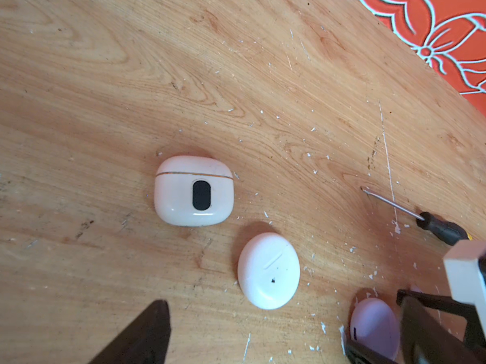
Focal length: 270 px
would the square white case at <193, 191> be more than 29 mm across yes
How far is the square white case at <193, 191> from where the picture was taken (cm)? 18.1 cm
